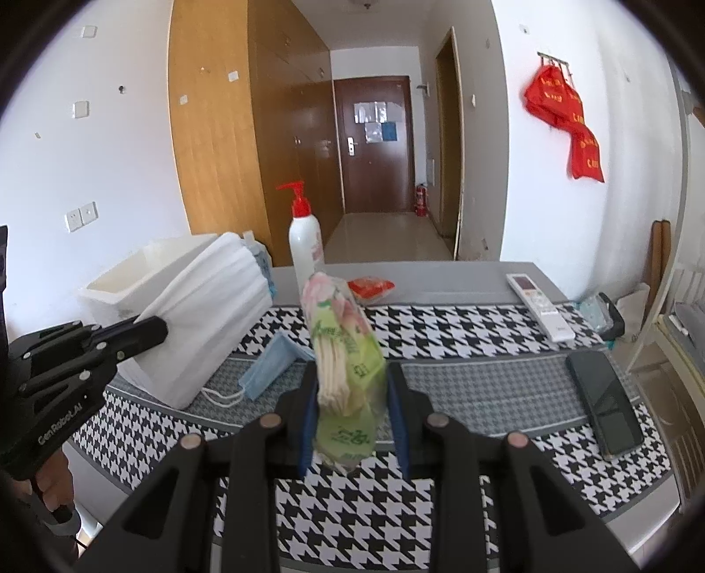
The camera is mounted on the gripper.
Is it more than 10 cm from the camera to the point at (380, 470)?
Yes

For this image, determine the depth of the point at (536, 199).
106.3 cm

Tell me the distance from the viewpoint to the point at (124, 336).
11.3 cm

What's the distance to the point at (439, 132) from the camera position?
225.3 cm

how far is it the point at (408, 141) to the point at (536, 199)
269.2 cm

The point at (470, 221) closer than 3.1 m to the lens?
Yes

